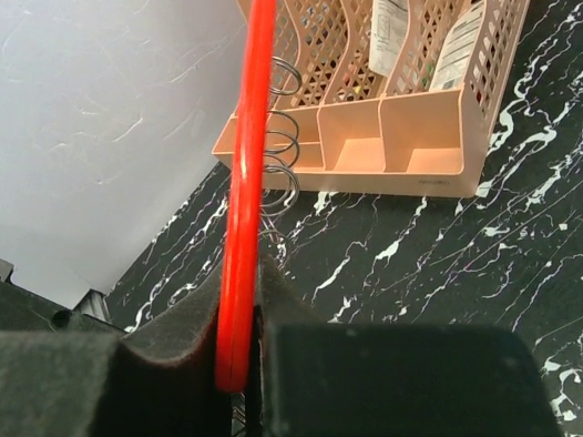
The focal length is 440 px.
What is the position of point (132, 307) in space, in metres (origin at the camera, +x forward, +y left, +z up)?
(0.671, 0.249, -0.140)

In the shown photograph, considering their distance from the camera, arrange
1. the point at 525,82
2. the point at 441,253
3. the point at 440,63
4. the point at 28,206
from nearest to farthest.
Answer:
the point at 441,253 < the point at 525,82 < the point at 440,63 < the point at 28,206

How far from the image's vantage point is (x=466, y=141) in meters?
0.412

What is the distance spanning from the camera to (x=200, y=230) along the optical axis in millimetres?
674

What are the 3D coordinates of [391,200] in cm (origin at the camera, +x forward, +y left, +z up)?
(49.5, -11.2, 2.1)

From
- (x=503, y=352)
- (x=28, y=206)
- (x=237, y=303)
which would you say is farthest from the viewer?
(x=28, y=206)

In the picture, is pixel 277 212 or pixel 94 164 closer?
pixel 277 212

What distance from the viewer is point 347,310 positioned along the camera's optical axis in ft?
1.491

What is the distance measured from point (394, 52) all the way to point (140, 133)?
15.80 inches

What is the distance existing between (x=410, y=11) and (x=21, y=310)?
1.599 feet

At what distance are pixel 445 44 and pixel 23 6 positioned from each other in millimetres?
534

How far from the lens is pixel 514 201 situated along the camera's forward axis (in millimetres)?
415

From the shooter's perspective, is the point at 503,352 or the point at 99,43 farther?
the point at 99,43

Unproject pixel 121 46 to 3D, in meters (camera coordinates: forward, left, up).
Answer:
(0.614, 0.247, 0.251)

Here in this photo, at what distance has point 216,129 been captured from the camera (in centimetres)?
75.2

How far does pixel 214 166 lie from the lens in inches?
29.36

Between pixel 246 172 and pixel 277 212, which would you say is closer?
pixel 246 172

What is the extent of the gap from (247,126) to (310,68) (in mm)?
581

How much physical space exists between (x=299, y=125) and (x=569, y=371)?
368mm

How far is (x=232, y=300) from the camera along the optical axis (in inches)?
3.21

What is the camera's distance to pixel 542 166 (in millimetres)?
416

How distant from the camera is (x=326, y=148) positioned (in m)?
0.520

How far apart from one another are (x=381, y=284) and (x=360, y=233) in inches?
2.75
